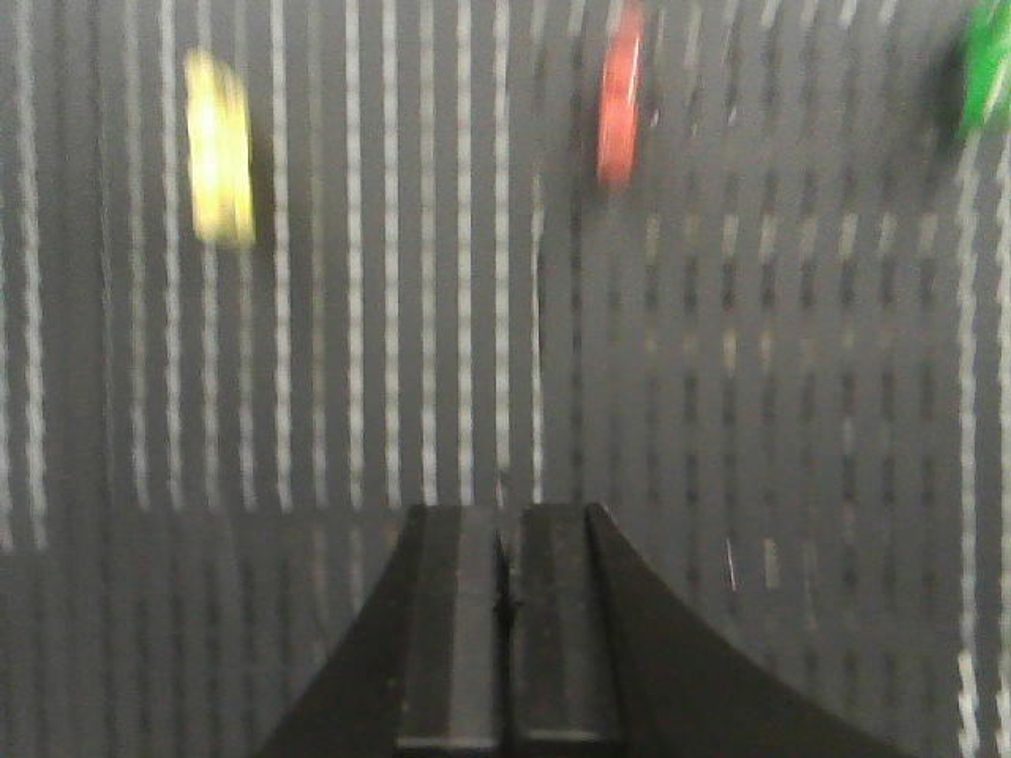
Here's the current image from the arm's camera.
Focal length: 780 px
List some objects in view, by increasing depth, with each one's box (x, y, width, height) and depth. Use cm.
- red object: [597, 2, 48, 188], 31.2 cm
- green object: [959, 0, 52, 137], 31.4 cm
- yellow object: [185, 51, 69, 197], 33.3 cm

